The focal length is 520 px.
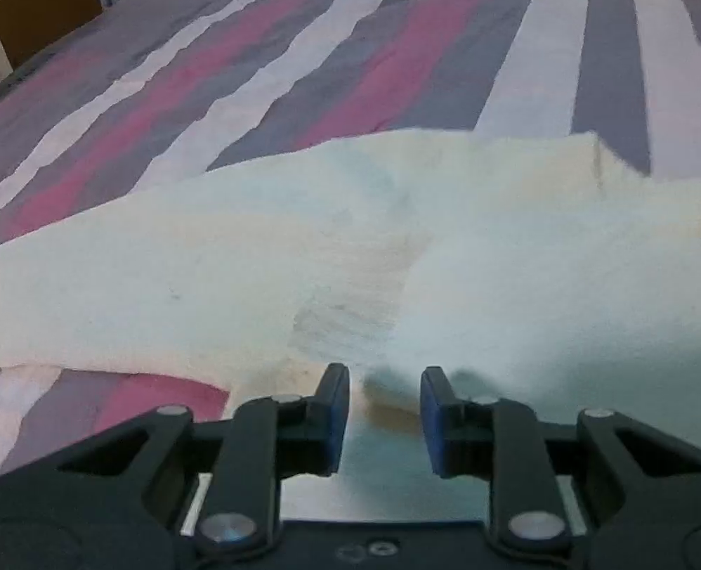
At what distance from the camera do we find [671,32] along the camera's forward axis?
0.341 metres

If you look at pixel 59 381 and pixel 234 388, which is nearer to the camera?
pixel 234 388

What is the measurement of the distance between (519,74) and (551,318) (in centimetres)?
21.1

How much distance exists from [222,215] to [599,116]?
22.6cm

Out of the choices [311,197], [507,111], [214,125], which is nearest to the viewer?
[311,197]

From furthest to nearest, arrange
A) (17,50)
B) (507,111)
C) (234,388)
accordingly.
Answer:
(17,50), (507,111), (234,388)

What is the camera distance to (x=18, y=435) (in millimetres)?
204

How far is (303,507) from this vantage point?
15.8 centimetres

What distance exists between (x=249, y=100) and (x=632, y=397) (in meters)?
0.324

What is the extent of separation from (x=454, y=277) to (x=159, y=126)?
28.1cm

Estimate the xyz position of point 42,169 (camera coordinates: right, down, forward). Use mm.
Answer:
(-266, -94, 384)

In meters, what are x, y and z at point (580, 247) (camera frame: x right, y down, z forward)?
(0.096, -0.015, 0.204)

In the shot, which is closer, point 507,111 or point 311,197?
point 311,197

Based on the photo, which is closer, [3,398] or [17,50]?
[3,398]

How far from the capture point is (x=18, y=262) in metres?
0.295

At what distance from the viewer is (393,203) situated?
0.792ft

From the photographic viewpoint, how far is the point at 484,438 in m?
0.091

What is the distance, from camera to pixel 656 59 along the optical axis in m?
0.312

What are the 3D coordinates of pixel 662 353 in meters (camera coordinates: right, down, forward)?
(0.113, 0.027, 0.165)

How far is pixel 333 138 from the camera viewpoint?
305 millimetres

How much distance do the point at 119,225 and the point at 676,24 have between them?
47.1 cm

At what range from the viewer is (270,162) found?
0.940ft

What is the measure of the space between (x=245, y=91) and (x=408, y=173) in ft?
0.639
